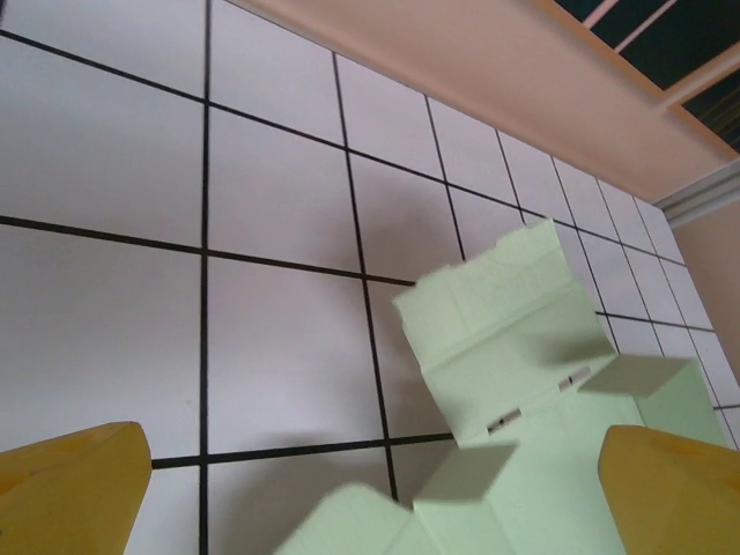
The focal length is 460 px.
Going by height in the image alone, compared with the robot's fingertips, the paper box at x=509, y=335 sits higher.
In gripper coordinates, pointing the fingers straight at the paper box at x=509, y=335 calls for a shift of 7 centimeters to the right and 5 centimeters down.
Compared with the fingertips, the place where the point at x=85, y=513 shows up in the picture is lower.
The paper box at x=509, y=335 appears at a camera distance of 23 centimeters.
